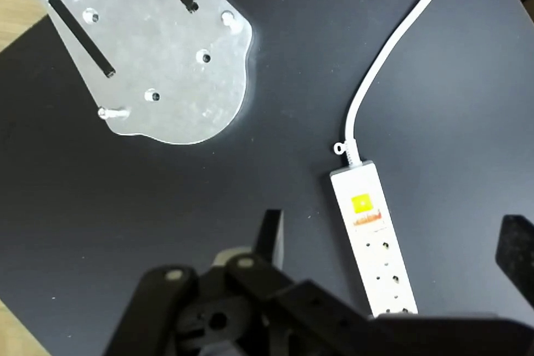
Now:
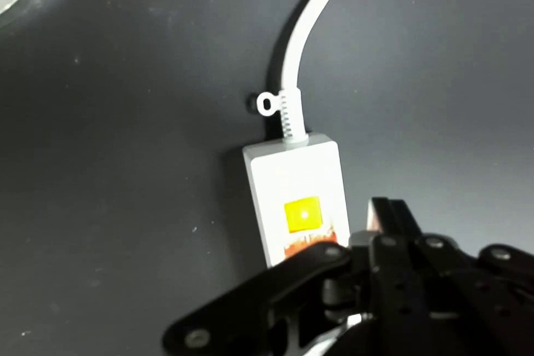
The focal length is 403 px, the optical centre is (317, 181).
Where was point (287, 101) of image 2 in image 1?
[348, 146]
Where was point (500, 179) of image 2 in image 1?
[500, 177]
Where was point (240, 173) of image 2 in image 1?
[329, 185]
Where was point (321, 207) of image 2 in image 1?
[371, 198]
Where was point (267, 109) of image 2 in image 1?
[339, 151]
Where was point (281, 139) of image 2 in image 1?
[348, 165]
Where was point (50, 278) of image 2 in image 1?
[245, 243]
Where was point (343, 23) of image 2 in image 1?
[377, 100]
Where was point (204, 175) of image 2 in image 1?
[312, 188]
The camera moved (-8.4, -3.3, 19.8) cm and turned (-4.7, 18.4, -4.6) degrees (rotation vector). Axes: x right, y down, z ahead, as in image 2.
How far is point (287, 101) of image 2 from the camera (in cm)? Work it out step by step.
Match in image 1: (348, 146)
Lens distortion: small
Without the rotation = (348, 146) rotated by (4.7, -18.4, 4.6) degrees = (220, 108)
Disparity in x = 220 - 287 = -67 px
Pixels from centre = 220 - 317 = -97 px
Depth = (focal length * move right - pixels from centre * move ahead) / disparity = (403 * (-8.4) - (-97) * 19.8) / (-67) = (-3385.2 - (-1920.6)) / (-67) = -1464.6 / (-67) = 21.9 cm
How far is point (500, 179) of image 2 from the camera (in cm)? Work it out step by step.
Match in image 1: (500, 177)
Lens distortion: small
Without the rotation = (500, 177) rotated by (4.7, -18.4, 4.6) degrees = (361, 154)
Disparity in x = 361 - 500 = -139 px
Pixels from centre = 361 - 317 = 44 px
Depth = (focal length * move right - pixels from centre * move ahead) / disparity = (403 * (-8.4) - 44 * 19.8) / (-139) = (-3385.2 - 871.2) / (-139) = -4256.4 / (-139) = 30.6 cm
